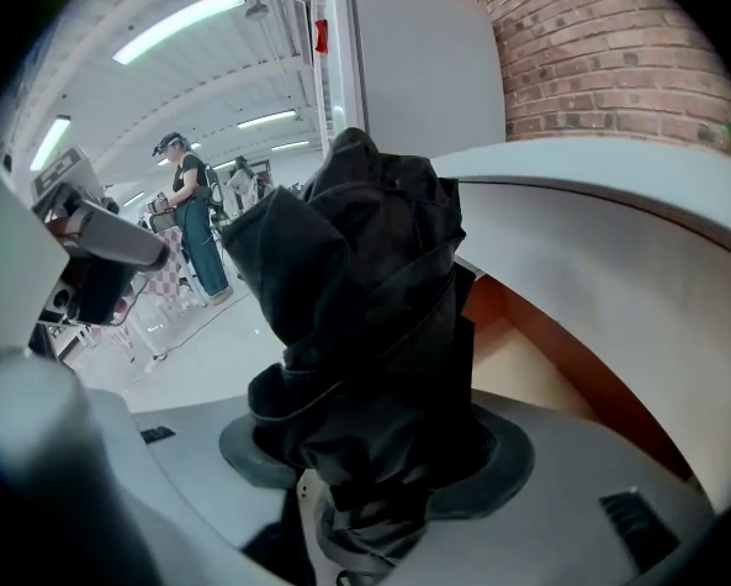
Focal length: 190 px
Is the spot at pixel (539, 323) farther from the camera than the spot at pixel (248, 304), or is it the other way around?
spot at pixel (248, 304)
What is the depth value of the spot at pixel (249, 184), in cm? A rough figure will do. Number only.
224
Give me the range from the camera to the spot at pixel (312, 363). Use cm. A rough figure will do. Number only.
8
depth of the spot at pixel (275, 274)
Use cm. A rough figure will do. Number only.
8
Tell me how far into the scene the spot at pixel (318, 318) sits, measured from the camera. Use cm. A rough figure will do. Number only.
8
How far away from the viewer does the spot at pixel (317, 146) sit, in cm? A rough figure will do. Number only.
451
